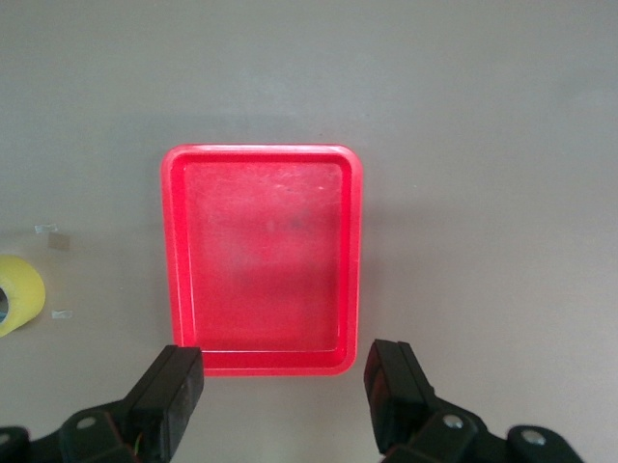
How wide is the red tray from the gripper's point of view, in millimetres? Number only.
264
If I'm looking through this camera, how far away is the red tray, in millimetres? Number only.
533
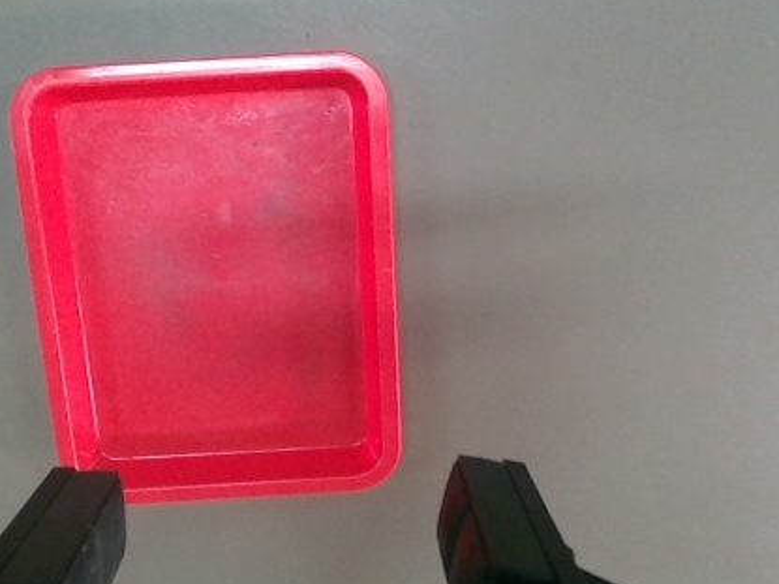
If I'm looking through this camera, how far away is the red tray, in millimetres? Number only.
549
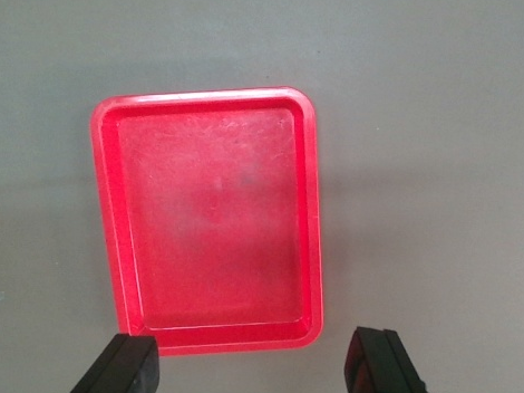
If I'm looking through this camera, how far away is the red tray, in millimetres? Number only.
547
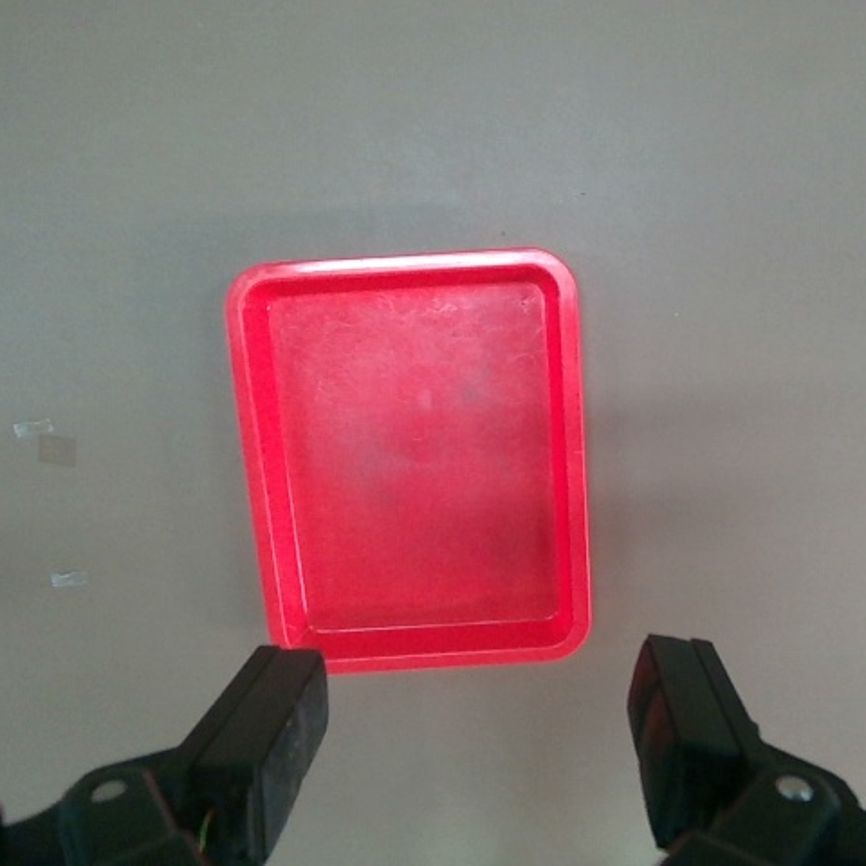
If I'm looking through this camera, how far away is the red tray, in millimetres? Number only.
563
